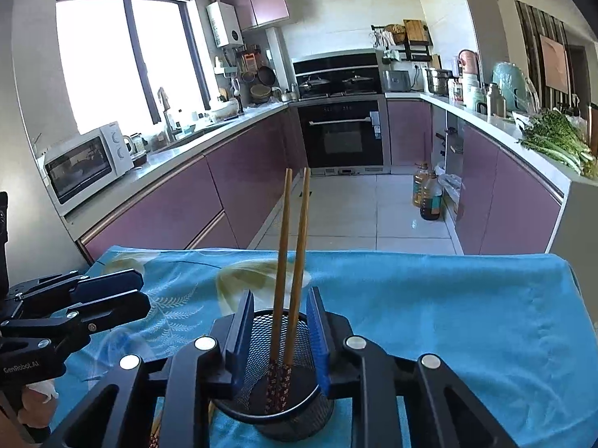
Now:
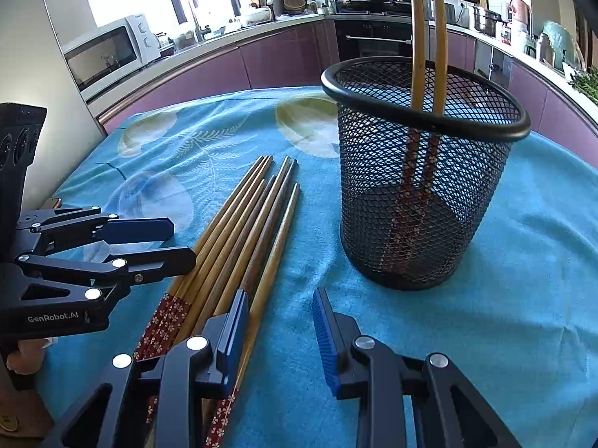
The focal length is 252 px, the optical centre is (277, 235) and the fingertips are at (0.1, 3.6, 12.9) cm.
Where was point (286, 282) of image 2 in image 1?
[215, 433]
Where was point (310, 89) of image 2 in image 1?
[246, 254]
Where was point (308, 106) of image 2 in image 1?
[240, 278]
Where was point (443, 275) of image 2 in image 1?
[315, 427]
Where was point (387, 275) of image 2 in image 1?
[272, 433]
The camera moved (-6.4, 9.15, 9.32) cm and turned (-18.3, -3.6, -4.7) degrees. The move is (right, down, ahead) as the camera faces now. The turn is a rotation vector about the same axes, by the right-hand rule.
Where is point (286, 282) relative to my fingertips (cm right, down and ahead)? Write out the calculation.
Match in image 1: (215, 433)
Lens distortion: too large to triangulate
Estimated depth: about 14.0 cm
Right of the camera = (x - centre x) * depth / focal length = (286 - 277) * 14.0 / 252 = 0.5 cm
Down from the camera = (y - centre y) * depth / focal length = (282 - 235) * 14.0 / 252 = 2.6 cm
From the fingertips = (right, down, depth) - fingertips = (0.5, 2.6, 14.0) - (0.1, 3.6, 12.9) = (0.4, -1.0, 1.1) cm
Is that point where the fingertips would close? maybe
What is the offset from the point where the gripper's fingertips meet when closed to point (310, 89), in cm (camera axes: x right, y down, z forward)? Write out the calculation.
Match in image 1: (246, 254)
Lens distortion: too large to triangulate
Estimated depth: about 27.7 cm
Right of the camera: about 4.0 cm
Down from the camera: about -18.5 cm
From the fingertips = (right, down, depth) - fingertips = (4.0, -18.5, 27.7) - (0.1, 3.6, 12.9) = (3.9, -22.1, 14.8) cm
Is that point where the fingertips would close? no
